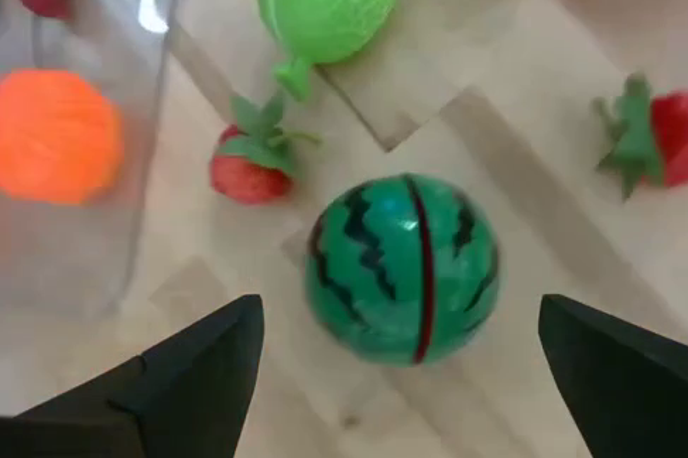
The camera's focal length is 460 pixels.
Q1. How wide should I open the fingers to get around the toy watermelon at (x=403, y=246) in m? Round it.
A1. about 0.06 meters

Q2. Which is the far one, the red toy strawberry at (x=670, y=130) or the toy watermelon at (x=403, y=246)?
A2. the red toy strawberry

